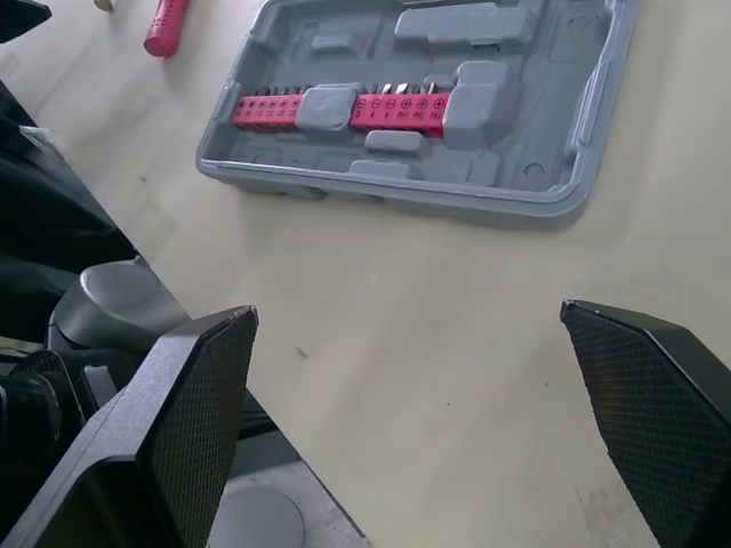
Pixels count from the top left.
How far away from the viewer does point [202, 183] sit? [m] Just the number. 0.265
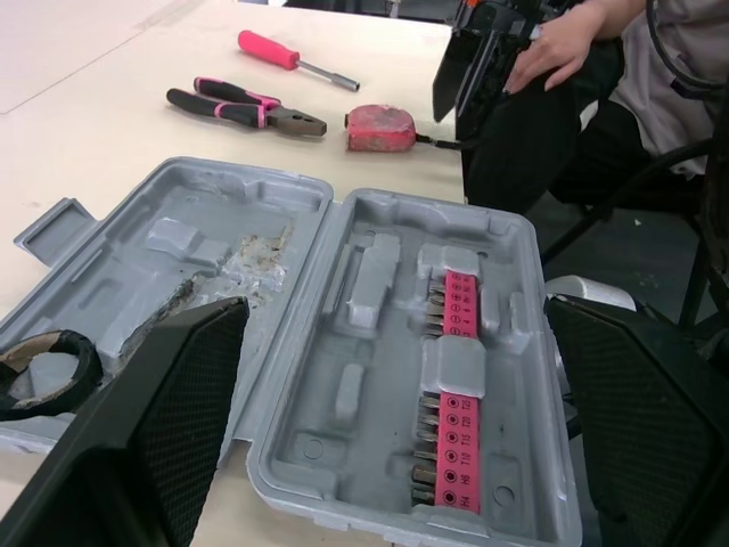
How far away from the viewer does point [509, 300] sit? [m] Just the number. 0.239
